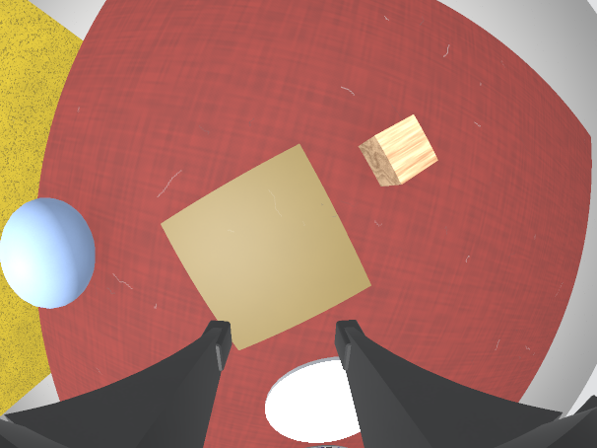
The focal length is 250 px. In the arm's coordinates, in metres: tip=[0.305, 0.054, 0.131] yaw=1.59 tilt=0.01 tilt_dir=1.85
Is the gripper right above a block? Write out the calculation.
Block: pixel (398, 152)
Going straight down, the gripper lands at: (281, 283)
Offset right in the picture ≈ 0.056 m
Offset up in the picture ≈ 0.070 m
Picture right, in the arm's axes = (cos(yaw), sin(yaw)) = (cos(1.59), sin(1.59)) = (-0.019, 1.000)
Picture up, in the arm's axes = (-sin(yaw), cos(yaw)) = (-1.000, -0.019)
Move = offset right · picture right + offset up · picture up = 0.056 · (-0.019, 1.000) + 0.070 · (-1.000, -0.019) = (-0.071, 0.055) m
New position = tip + move = (0.305, 0.054) + (-0.071, 0.055) = (0.234, 0.109) m
Distance to move = √((-0.071)² + 0.055²) = 0.090 m
Lined up (within 0.02 m)? 0.090 ≥ 0.02, so no
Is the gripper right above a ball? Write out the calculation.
Ball: pixel (47, 253)
Going straight down, the gripper lands at: (281, 283)
Offset right in the picture ≈ -0.116 m
Offset up in the picture ≈ 0.024 m
Picture right, in the arm's axes = (cos(yaw), sin(yaw)) = (cos(1.59), sin(1.59)) = (-0.019, 1.000)
Picture up, in the arm's axes = (-sin(yaw), cos(yaw)) = (-1.000, -0.019)
Move = offset right · picture right + offset up · picture up = -0.116 · (-0.019, 1.000) + 0.024 · (-1.000, -0.019) = (-0.022, -0.116) m
New position = tip + move = (0.305, 0.054) + (-0.022, -0.116) = (0.283, -0.062) m
Distance to move = √((-0.022)² + (-0.116)²) = 0.118 m
Lined up (within 0.02 m)? 0.118 ≥ 0.02, so no
